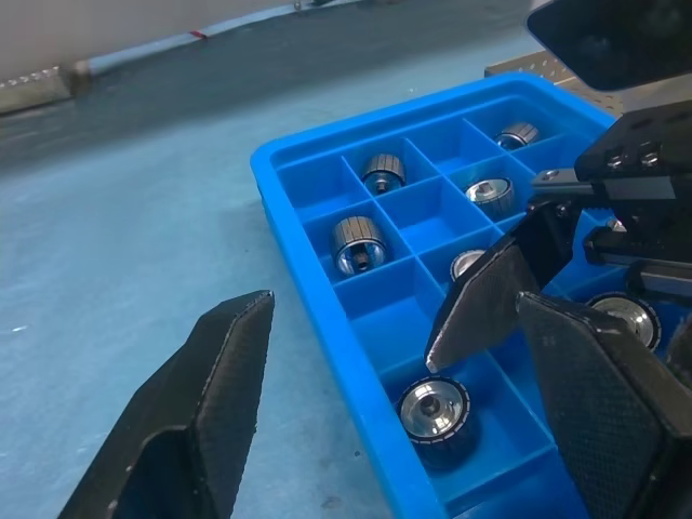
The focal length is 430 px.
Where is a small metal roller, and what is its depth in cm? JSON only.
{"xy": [359, 248], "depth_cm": 26.1}
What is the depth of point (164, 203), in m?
0.365
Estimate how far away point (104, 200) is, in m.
0.381
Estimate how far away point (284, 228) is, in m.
0.241
